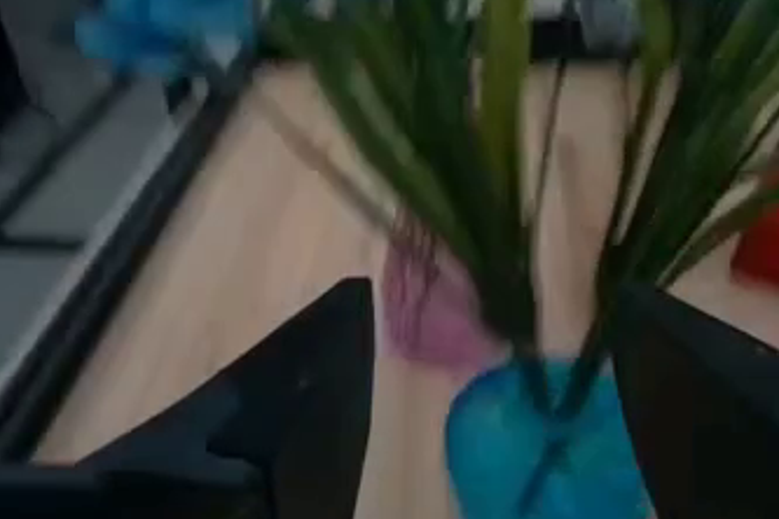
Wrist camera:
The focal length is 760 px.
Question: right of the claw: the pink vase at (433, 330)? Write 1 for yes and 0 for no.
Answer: 0

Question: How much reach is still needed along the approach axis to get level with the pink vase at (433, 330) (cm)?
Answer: 22.5

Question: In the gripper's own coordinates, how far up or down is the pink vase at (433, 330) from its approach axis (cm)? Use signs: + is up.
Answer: -13.5

